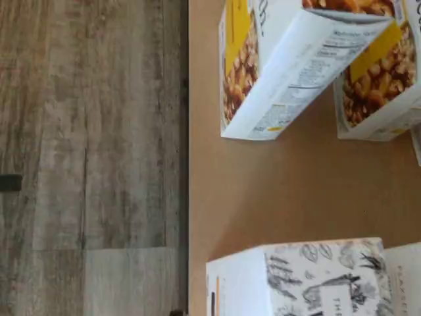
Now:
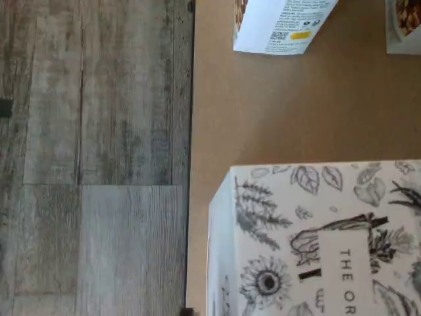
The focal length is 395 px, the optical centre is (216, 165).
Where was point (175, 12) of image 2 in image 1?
[165, 99]
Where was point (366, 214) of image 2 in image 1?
[347, 274]
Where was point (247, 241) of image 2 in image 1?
[275, 296]
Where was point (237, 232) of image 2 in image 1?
[268, 289]
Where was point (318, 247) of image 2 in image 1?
[320, 297]
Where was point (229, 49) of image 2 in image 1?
[217, 136]
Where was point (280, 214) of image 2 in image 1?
[295, 277]
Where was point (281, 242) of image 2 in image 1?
[297, 295]
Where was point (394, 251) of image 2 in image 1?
[365, 297]
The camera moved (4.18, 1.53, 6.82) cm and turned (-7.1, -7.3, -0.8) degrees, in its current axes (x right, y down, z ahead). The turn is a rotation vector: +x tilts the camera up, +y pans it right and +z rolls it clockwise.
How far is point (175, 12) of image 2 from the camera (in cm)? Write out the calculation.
Match in image 1: (165, 99)
Lens distortion: small
With the camera's turn undone = (165, 99) rotated by (7.1, 7.3, 0.8) degrees = (216, 48)
Disparity in x = 216 − 175 = 41 px
Pixels from centre = 216 − 216 = 0 px
Depth = (focal length × move right − pixels from centre × move ahead) ÷ disparity = (395 × 4.18 − 0 × 6.82) ÷ 41 = (1651.1 − 0) ÷ 41 = 1651.1 ÷ 41 = 40.3 cm
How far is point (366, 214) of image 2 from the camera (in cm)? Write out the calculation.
Match in image 1: (347, 274)
Lens distortion: small
With the camera's turn undone = (347, 274) rotated by (7.1, 7.3, 0.8) degrees = (400, 229)
Disparity in x = 400 − 366 = 34 px
Pixels from centre = 400 − 216 = 184 px
Depth = (focal length × move right − pixels from centre × move ahead) ÷ disparity = (395 × 4.18 − 184 × 6.82) ÷ 34 = (1651.1 − 1254.88) ÷ 34 = 396.22 ÷ 34 = 11.7 cm
